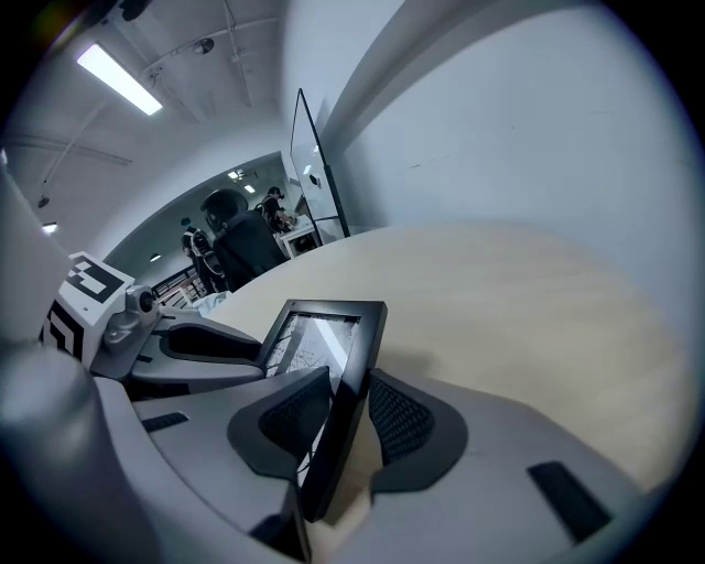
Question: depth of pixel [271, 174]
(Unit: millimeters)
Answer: approximately 3284 mm

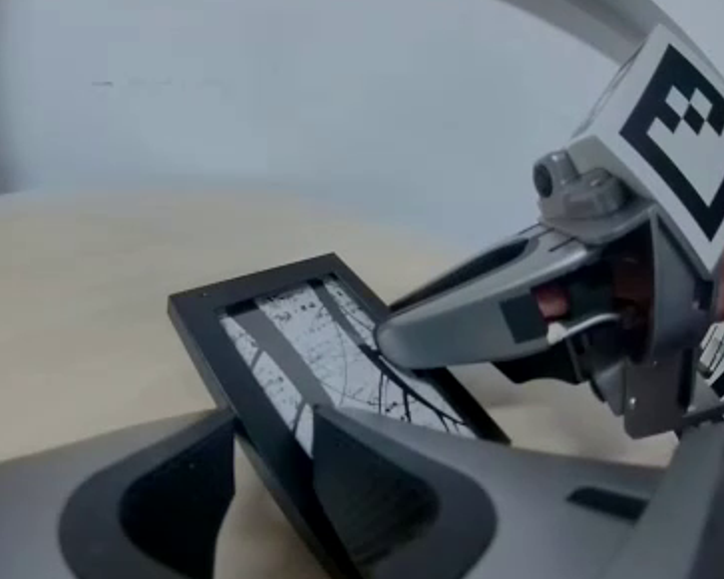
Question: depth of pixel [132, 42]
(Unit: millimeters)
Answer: approximately 442 mm

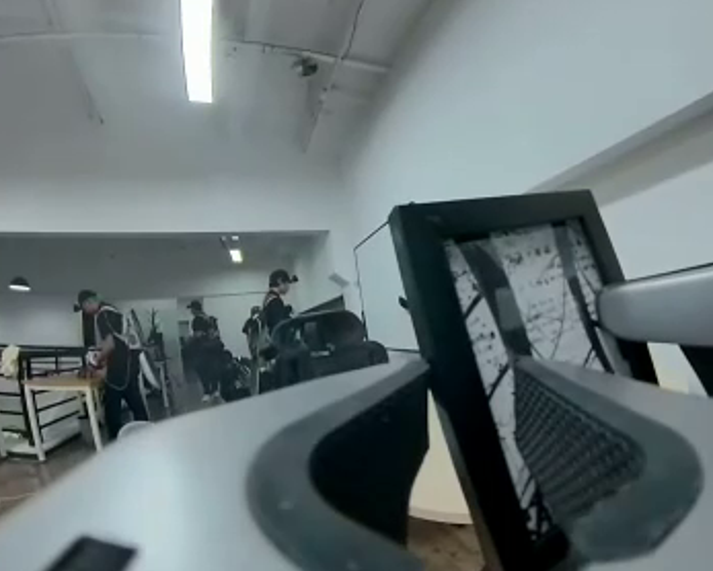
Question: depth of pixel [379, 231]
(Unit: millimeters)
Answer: approximately 2402 mm

